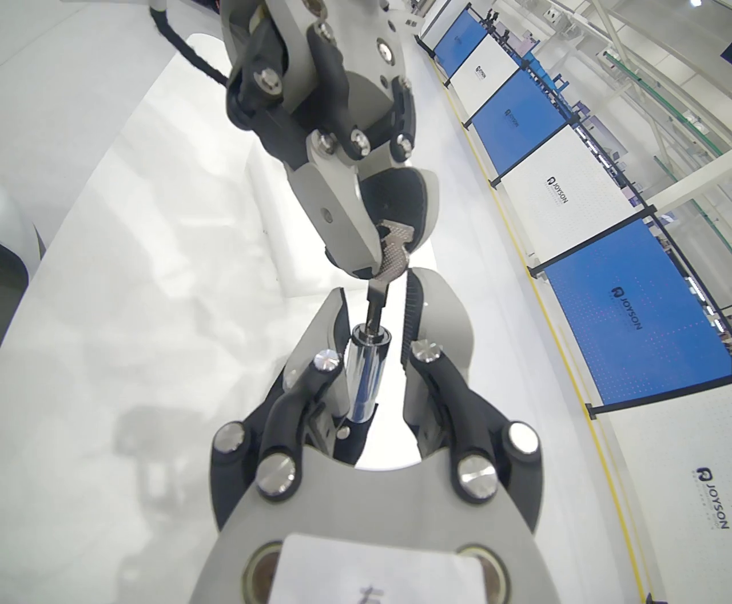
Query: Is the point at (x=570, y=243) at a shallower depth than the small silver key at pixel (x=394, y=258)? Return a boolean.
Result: false
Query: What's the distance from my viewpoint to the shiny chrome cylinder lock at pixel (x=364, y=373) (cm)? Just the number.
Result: 12.0
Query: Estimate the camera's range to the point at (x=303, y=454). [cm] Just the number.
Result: 6.3
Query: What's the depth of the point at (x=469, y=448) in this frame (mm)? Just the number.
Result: 62
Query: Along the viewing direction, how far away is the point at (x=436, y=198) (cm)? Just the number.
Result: 11.5
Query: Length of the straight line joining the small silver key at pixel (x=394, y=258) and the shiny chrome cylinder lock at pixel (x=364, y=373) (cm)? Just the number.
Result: 5.2
